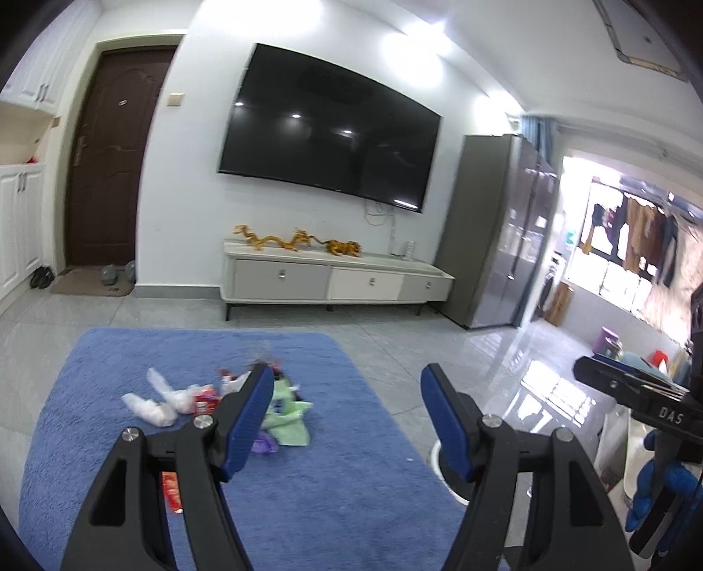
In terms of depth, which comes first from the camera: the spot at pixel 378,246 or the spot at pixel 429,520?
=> The spot at pixel 429,520
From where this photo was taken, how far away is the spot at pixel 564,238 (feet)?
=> 10 feet
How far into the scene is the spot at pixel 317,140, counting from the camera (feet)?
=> 5 feet
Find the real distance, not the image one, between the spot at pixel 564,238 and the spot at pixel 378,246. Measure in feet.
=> 10 feet
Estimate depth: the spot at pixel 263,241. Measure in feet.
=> 5 feet
